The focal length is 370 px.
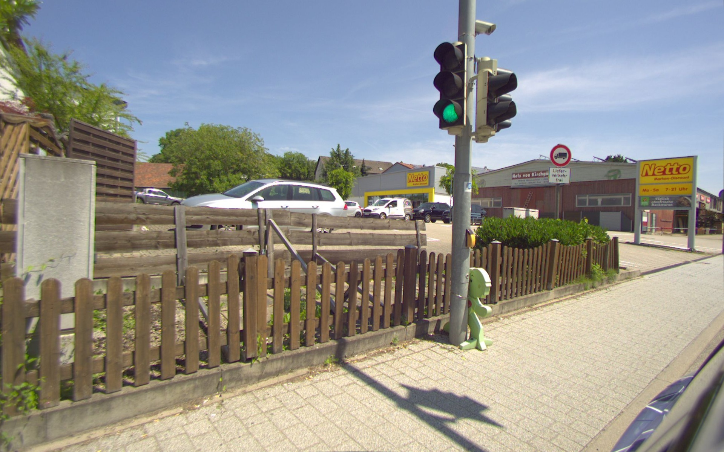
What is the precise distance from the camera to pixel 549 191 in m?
43.5

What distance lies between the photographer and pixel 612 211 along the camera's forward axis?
38356 mm

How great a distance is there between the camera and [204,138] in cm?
6518

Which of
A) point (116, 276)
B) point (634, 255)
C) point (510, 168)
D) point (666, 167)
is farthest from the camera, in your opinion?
point (510, 168)

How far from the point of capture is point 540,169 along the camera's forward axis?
44.3 metres

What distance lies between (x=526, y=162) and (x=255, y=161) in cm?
4655

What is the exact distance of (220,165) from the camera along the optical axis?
2570 inches

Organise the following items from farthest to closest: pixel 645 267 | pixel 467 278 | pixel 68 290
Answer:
pixel 645 267, pixel 467 278, pixel 68 290

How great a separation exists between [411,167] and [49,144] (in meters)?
57.6

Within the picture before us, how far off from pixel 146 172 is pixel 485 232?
83655 mm

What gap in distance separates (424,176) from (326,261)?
45.3 meters

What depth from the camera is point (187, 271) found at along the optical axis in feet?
14.4

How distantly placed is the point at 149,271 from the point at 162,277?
15 centimetres

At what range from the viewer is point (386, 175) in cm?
5556

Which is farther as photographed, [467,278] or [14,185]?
[14,185]

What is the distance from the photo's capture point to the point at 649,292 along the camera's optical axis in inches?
298

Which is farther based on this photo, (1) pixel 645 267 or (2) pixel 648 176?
(2) pixel 648 176

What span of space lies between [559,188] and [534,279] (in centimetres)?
4216

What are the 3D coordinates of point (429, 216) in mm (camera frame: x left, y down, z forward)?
(-5783, -389, 29814)

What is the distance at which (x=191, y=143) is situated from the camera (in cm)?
6370

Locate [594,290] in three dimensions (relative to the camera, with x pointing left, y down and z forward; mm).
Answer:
(-4591, 1279, 7230)

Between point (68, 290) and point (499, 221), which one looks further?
point (499, 221)

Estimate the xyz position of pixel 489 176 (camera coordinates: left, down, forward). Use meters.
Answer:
(-17.84, -5.91, 50.35)
